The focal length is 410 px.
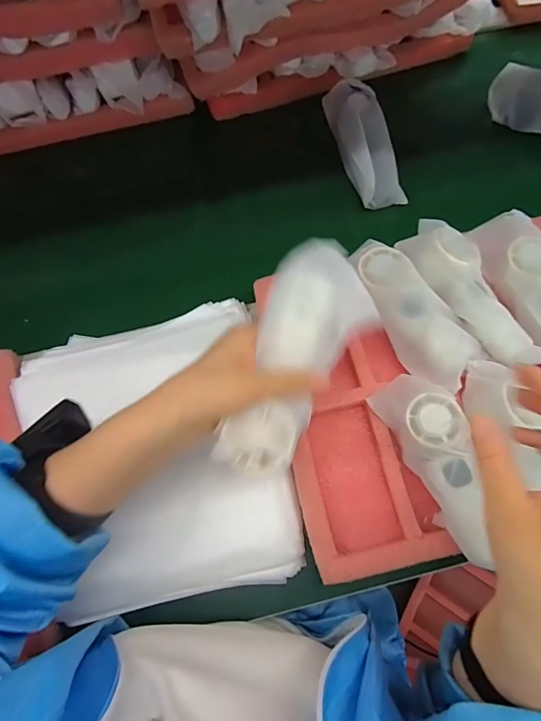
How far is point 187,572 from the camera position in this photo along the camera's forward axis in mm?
390

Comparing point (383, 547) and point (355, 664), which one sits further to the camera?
point (383, 547)

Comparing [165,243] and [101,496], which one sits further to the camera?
[165,243]

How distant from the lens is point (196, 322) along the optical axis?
0.484m

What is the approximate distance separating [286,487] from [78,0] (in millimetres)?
632

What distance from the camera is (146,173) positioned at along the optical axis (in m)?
0.700

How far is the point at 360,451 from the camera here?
0.424m

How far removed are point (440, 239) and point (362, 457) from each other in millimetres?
244

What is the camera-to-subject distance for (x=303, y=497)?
0.398m

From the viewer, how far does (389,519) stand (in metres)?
0.391

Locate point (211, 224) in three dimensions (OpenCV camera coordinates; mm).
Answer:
(-109, -256, 796)

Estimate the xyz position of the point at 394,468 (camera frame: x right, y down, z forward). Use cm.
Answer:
(12.5, 11.0, 40.2)

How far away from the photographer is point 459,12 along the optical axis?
0.630m

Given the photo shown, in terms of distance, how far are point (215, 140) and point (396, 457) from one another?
1.947 feet

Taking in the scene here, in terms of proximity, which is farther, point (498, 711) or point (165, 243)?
point (165, 243)

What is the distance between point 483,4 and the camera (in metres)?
0.624

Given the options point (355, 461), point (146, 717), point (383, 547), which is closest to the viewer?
point (146, 717)

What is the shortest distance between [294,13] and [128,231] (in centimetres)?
41.0

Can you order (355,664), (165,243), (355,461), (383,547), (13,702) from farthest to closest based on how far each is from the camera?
(165,243)
(355,461)
(383,547)
(355,664)
(13,702)

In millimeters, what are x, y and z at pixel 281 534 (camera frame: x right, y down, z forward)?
(12, 169, 390)

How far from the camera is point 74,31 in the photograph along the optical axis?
56.2 cm

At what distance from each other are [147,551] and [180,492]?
0.201 ft

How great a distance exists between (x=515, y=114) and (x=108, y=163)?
2.004ft
